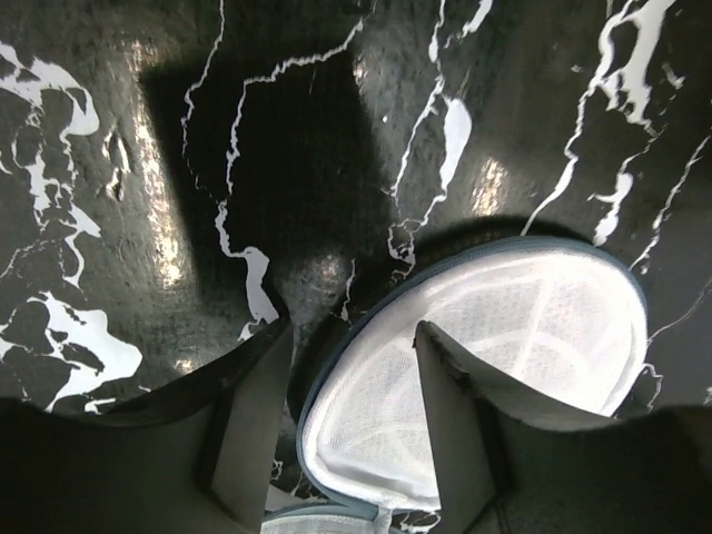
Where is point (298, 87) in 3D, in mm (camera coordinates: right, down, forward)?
(-15, -47, 109)

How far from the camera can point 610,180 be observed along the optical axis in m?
0.15

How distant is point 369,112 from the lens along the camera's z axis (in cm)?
11.7

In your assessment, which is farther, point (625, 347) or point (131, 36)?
point (625, 347)

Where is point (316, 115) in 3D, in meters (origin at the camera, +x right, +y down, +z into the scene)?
(-0.011, -0.041, 0.114)

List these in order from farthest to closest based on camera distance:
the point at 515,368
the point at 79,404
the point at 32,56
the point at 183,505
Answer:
the point at 515,368
the point at 79,404
the point at 32,56
the point at 183,505

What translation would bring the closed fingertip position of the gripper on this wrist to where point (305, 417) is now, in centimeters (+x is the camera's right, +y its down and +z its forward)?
(-1.7, 3.5, 1.0)

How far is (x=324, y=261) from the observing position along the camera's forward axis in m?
0.14

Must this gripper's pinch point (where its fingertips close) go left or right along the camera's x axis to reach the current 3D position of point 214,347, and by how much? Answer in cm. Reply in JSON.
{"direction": "left", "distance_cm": 4.7}

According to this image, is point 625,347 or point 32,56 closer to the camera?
point 32,56

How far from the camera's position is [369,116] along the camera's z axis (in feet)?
0.39

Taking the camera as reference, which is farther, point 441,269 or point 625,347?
point 625,347

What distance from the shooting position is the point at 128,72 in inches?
3.91

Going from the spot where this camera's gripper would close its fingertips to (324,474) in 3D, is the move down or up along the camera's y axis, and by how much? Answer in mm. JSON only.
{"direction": "down", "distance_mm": 65}

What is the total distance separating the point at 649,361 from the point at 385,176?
0.587ft

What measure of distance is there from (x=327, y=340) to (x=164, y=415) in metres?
0.10

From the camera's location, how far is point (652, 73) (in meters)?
0.13

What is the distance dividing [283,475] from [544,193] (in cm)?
16.0

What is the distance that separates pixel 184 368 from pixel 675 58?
18.5 cm

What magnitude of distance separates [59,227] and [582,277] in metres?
0.17

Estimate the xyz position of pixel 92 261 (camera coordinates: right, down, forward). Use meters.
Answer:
(-0.075, -0.003, 0.122)

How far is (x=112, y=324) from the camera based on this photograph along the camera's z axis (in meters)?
0.13

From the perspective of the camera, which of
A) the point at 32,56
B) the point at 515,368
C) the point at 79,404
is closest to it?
the point at 32,56

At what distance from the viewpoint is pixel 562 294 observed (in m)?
0.16

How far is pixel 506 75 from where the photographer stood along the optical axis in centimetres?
12.0

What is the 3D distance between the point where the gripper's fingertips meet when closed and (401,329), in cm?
1.7
